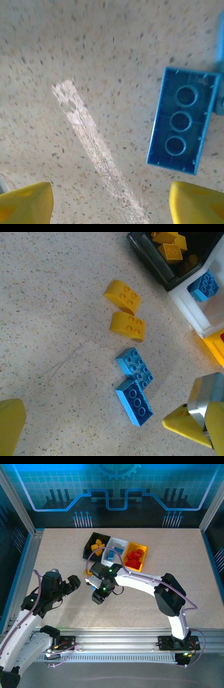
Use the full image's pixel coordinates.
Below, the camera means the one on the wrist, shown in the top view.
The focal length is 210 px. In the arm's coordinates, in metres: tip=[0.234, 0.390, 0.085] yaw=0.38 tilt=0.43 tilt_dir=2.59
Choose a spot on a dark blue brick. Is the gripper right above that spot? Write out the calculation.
Dark blue brick: at (182, 120)
Where the gripper would land: (135, 147)
Offset right in the image ≈ 0.033 m
Offset up in the image ≈ 0.026 m
Image right, in the arm's axes = (cos(yaw), sin(yaw)) = (cos(0.38), sin(0.38)) = (0.929, 0.371)
Image up, in the arm's axes = (-sin(yaw), cos(yaw)) = (-0.371, 0.929)
Move = offset right × image right + offset up × image up = 0.033 × (0.929, 0.371) + 0.026 × (-0.371, 0.929) = (0.021, 0.036) m
Target = tip + move = (0.234, 0.390) + (0.021, 0.036) = (0.255, 0.426) m
Distance to move = √(0.021² + 0.036²) = 0.042 m
Lined up (within 0.02 m)? 0.042 ≥ 0.02, so no
